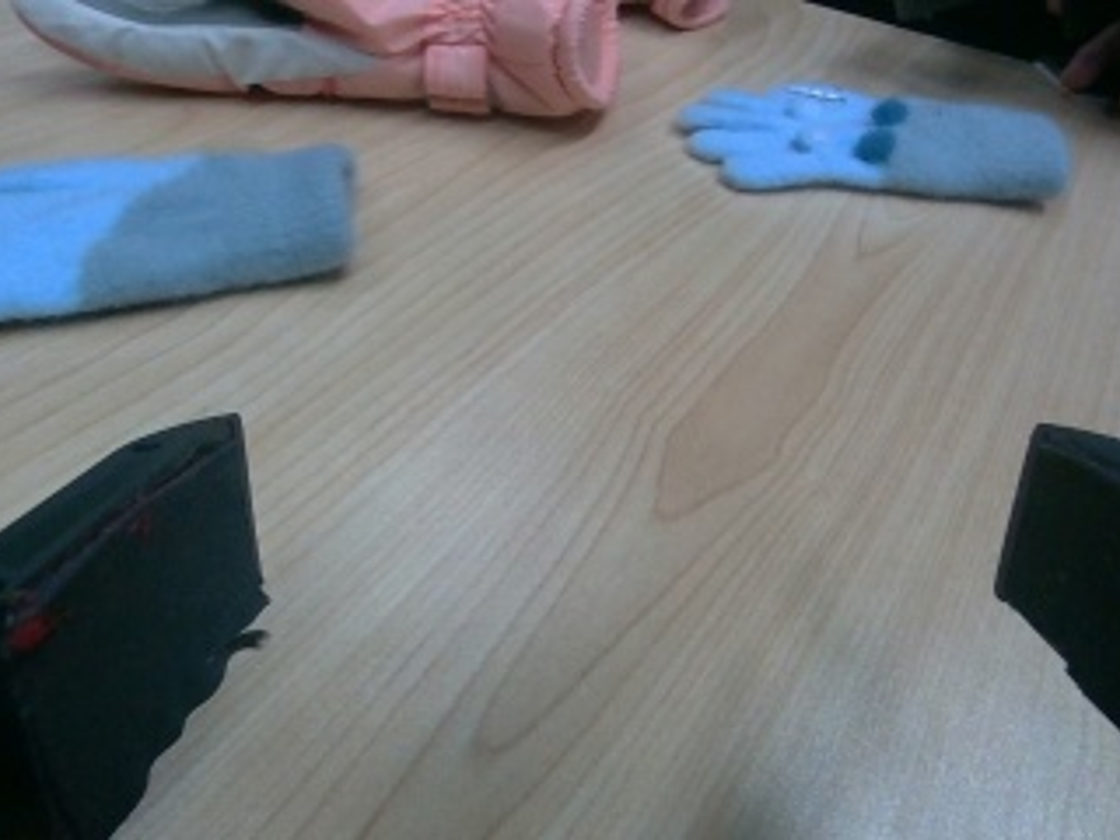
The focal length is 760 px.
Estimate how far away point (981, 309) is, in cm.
21.9
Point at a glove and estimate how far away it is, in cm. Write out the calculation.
Position in the image: (799, 134)
Edge pixels: (690, 134), (1064, 150)
Size in the image = √((1064 − 690)² + (150 − 134)²) = 374 px
True size ≈ 12.8 cm
Depth = focal length × true size ÷ size in the image = 760 × 12.8 ÷ 374 = 26.0 cm
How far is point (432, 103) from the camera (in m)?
0.268
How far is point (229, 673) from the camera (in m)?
0.123
